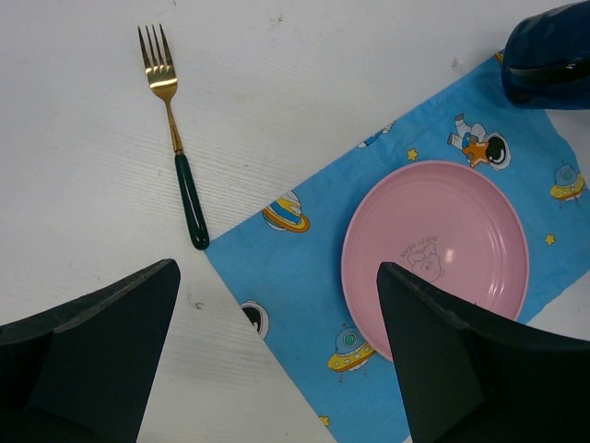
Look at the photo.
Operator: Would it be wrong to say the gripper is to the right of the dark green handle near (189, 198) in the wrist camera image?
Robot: no
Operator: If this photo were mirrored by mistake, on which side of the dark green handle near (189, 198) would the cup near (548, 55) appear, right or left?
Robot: left
